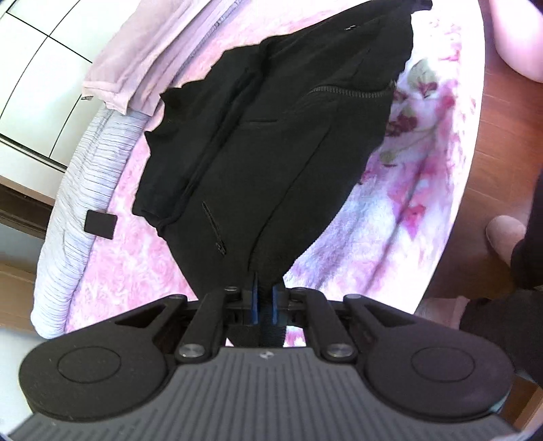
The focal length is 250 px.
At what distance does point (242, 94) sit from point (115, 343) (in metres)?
0.471

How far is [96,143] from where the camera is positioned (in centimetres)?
71.5

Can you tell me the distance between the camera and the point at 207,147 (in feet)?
1.481

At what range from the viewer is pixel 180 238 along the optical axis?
0.435 meters

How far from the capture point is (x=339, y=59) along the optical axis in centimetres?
32.0

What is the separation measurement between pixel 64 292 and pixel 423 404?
1.022 m

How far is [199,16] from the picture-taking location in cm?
72.2

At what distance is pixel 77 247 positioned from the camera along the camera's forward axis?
697mm

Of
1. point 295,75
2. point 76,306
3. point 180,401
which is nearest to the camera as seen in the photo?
point 180,401

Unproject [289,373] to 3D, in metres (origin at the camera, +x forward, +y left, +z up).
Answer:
(0.054, -0.005, -0.037)

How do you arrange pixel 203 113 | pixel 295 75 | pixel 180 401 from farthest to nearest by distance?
pixel 203 113
pixel 295 75
pixel 180 401

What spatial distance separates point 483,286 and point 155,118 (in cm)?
124.8

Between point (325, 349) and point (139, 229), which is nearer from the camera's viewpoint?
point (325, 349)

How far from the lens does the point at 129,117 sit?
74.1 cm

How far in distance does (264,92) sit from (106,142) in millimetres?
642

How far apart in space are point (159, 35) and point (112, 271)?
814 mm

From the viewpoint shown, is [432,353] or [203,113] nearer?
[432,353]

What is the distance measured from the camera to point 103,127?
0.716m

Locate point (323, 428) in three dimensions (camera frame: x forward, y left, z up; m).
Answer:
(0.037, -0.011, -0.041)

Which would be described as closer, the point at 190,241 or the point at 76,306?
the point at 190,241

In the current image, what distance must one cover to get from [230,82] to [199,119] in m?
0.105

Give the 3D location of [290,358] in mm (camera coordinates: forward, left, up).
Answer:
(60, -6, -36)

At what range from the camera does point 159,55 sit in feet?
2.224
